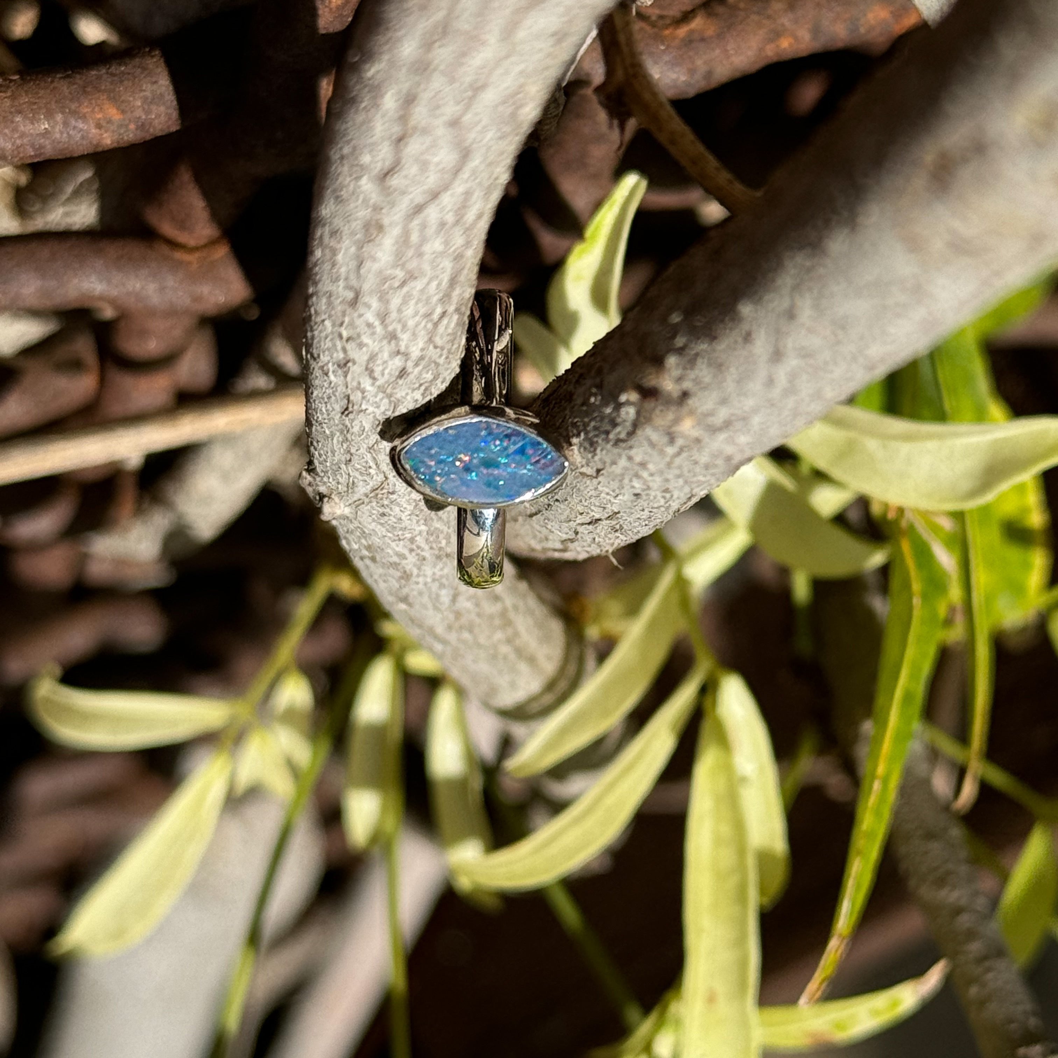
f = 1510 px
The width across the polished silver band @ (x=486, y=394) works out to 0.3cm.
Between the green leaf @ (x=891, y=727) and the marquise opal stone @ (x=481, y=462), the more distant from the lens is the green leaf.
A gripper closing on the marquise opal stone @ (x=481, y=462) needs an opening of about 0.6cm.
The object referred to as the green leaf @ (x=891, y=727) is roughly 3.8cm long.
